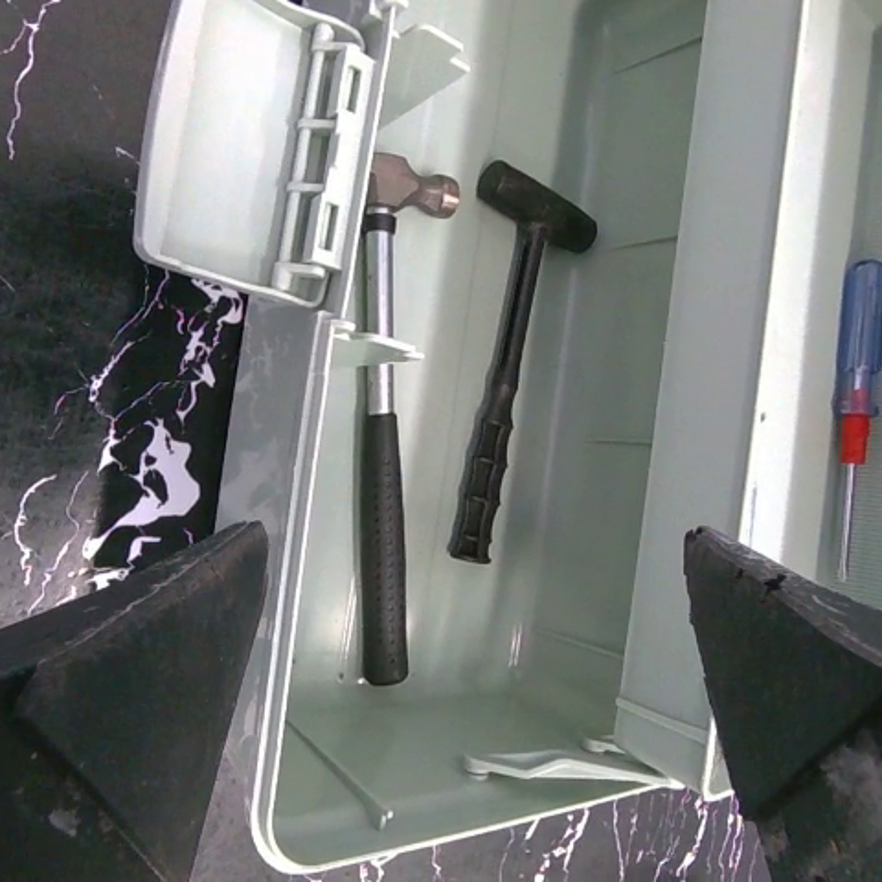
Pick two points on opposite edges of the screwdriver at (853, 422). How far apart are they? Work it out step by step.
True size ≈ 16.5 cm
Edges: (840, 579), (868, 261)
Apparent size = √((868 − 840)² + (579 − 261)²) = 319 px
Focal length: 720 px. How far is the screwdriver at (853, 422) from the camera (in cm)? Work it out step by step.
Depth = focal length × true size ÷ apparent size = 720 × 16.5 ÷ 319 = 37.2 cm
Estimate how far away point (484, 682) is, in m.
0.388
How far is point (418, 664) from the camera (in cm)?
36.6
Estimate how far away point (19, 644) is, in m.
0.082
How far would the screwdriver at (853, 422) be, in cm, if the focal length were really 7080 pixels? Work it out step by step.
Depth = focal length × true size ÷ apparent size = 7080 × 16.5 ÷ 319 = 366.2 cm
